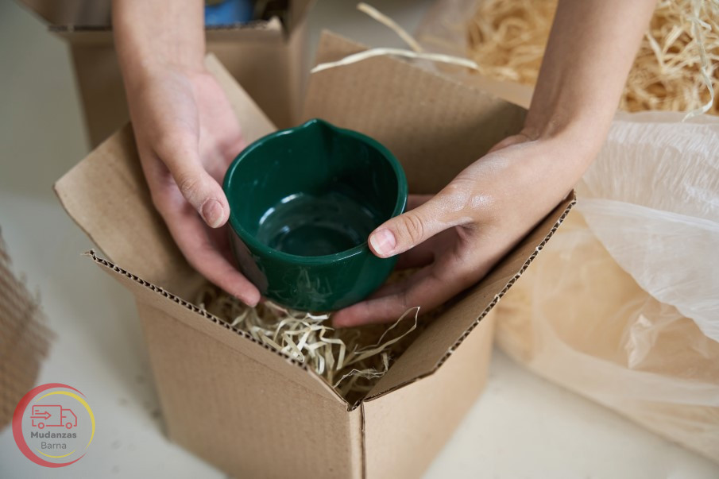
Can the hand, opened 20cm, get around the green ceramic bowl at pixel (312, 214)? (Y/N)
Y
